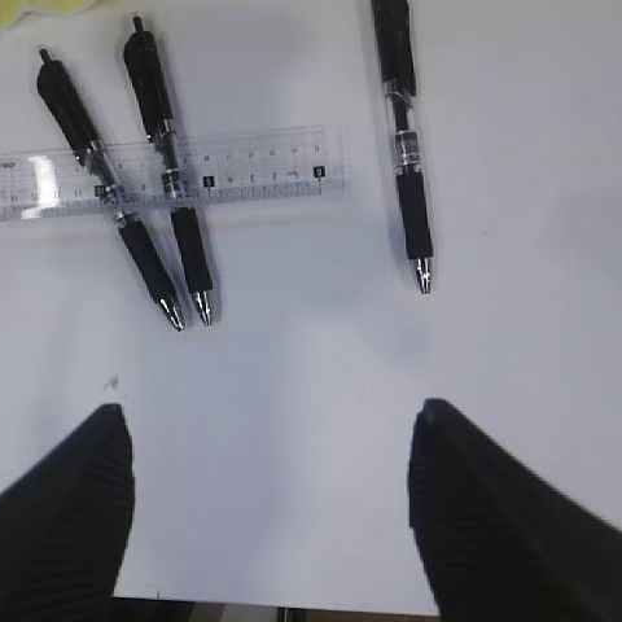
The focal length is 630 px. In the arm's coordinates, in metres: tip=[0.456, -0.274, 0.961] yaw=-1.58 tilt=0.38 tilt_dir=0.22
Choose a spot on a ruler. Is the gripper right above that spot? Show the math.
Ruler: at (242, 163)
Where the gripper would land: (293, 321)
Error right in the picture: about -0.023 m
Error up in the picture: about 0.073 m
Picture right, in the arm's axes = (cos(yaw), sin(yaw)) = (cos(-1.58), sin(-1.58)) = (-0.009, -1.000)
Picture up, in the arm's axes = (-sin(yaw), cos(yaw)) = (1.000, -0.009)
Move = error right * picture right + error up * picture up = -0.023 * (-0.009, -1.000) + 0.073 * (1.000, -0.009) = (0.073, 0.022) m
New position = tip + move = (0.456, -0.274) + (0.073, 0.022) = (0.529, -0.252) m
Length of the move = sqrt(0.073^2 + 0.022^2) = 0.076 m
Lined up (within 0.02 m)? 0.076 >= 0.02, so no
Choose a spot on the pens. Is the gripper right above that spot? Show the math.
Pens: at (172, 193)
Where the gripper would land: (293, 321)
Error right in the picture: about -0.055 m
Error up in the picture: about 0.060 m
Picture right, in the arm's axes = (cos(yaw), sin(yaw)) = (cos(-1.58), sin(-1.58)) = (-0.009, -1.000)
Picture up, in the arm's axes = (-sin(yaw), cos(yaw)) = (1.000, -0.009)
Move = error right * picture right + error up * picture up = -0.055 * (-0.009, -1.000) + 0.060 * (1.000, -0.009) = (0.060, 0.054) m
New position = tip + move = (0.456, -0.274) + (0.060, 0.054) = (0.516, -0.220) m
Length of the move = sqrt(0.060^2 + 0.054^2) = 0.081 m
Lined up (within 0.02 m)? 0.081 >= 0.02, so no
